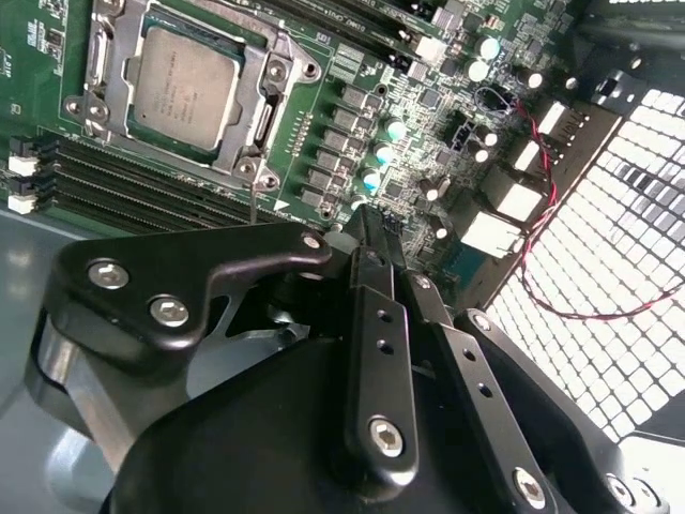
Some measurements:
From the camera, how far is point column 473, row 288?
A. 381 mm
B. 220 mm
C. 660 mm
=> B
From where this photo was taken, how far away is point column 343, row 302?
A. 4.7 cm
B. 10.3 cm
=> B
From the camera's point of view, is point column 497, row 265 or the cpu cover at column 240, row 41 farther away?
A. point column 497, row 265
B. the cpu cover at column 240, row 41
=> A
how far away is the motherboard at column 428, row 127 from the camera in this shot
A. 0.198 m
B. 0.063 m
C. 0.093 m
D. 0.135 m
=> A
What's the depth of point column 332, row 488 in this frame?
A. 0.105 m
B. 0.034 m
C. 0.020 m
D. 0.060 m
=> D
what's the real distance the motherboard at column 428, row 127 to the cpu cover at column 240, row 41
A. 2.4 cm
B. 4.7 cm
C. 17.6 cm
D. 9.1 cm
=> D
